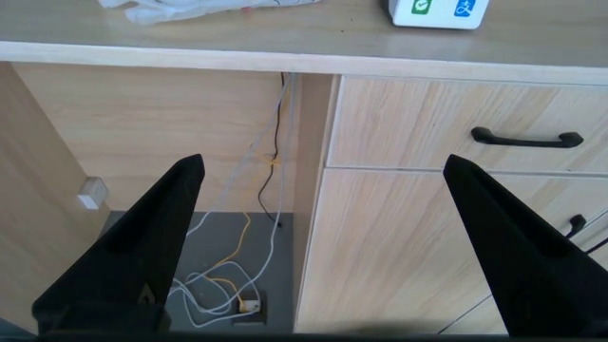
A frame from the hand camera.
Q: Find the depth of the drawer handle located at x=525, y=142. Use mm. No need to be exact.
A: 350 millimetres
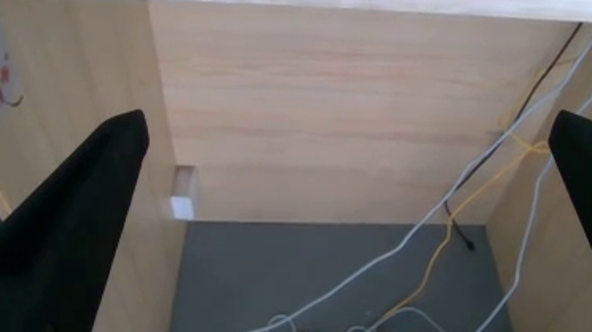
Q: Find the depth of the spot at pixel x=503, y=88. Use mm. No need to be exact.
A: 946 millimetres
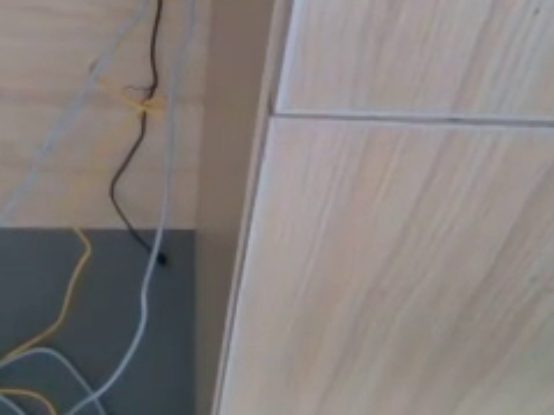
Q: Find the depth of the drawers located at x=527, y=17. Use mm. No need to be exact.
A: 354 millimetres
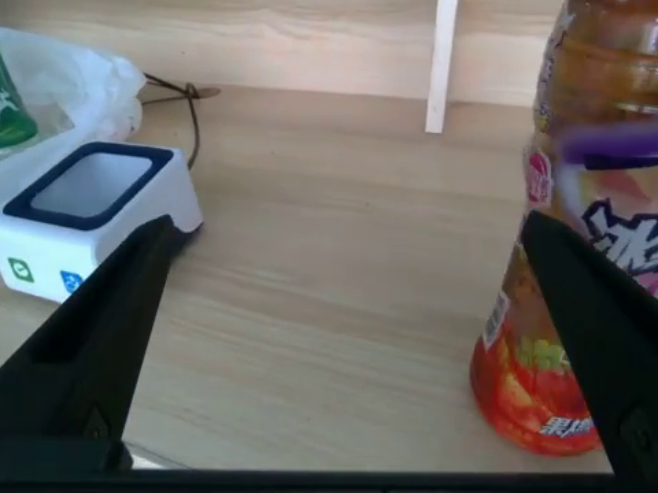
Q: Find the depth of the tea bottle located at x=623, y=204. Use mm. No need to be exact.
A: 119 millimetres
